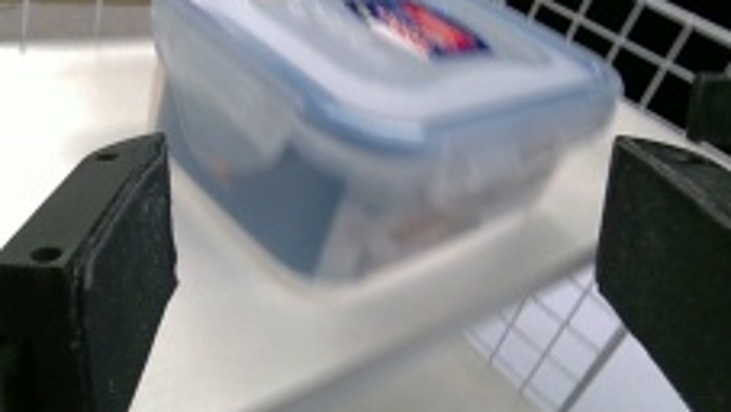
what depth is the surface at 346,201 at About 6.0 inches
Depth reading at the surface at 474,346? About 19.1 inches
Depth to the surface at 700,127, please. About 9.8 inches
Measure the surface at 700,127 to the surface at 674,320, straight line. About 7.0 inches
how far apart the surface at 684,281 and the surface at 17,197 About 6.4 inches
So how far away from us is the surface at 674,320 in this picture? About 3.6 inches
